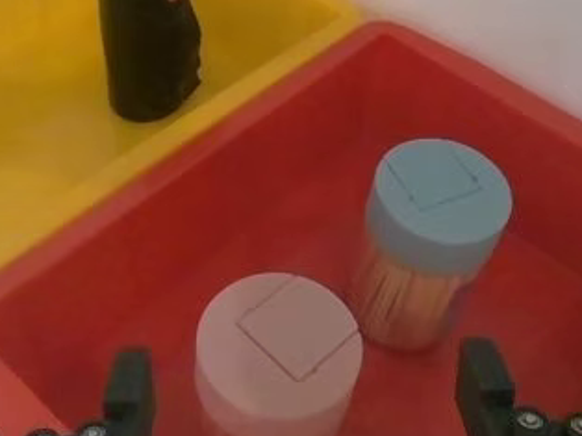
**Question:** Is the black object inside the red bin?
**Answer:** No, the black object is in the yellow bin.

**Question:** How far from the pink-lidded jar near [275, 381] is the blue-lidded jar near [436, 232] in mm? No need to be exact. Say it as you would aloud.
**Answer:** Seventy-nine millimetres

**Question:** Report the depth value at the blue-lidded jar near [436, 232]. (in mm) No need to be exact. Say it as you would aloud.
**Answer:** Two hundred fifty millimetres

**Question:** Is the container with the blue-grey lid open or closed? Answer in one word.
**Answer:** Closed

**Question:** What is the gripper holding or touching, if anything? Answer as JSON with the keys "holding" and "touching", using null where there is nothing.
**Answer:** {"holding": null, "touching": null}

